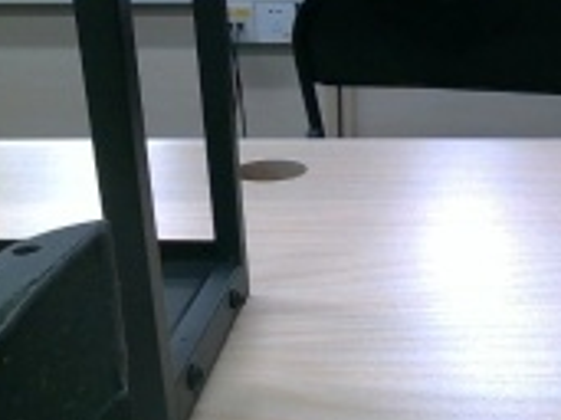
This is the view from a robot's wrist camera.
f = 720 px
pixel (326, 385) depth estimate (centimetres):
23.6
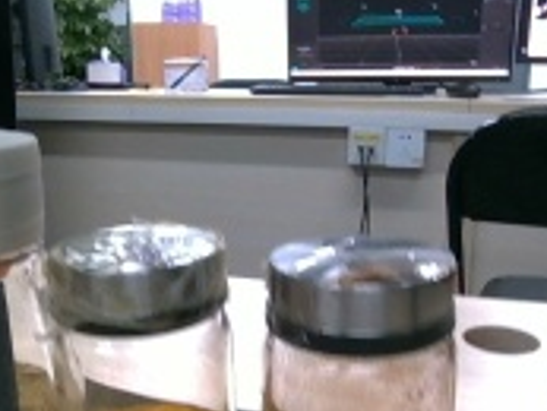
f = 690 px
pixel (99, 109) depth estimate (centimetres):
174.2
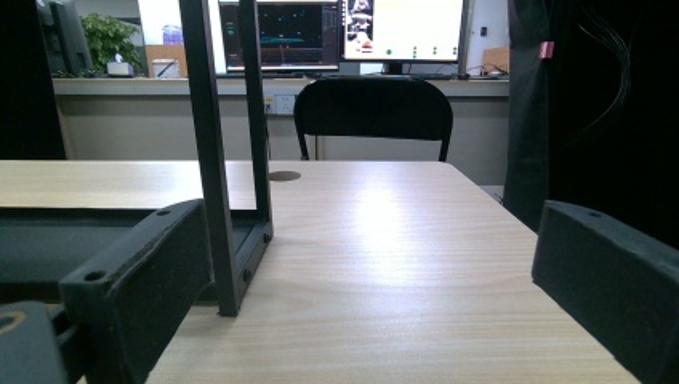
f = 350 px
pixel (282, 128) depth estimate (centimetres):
158.7
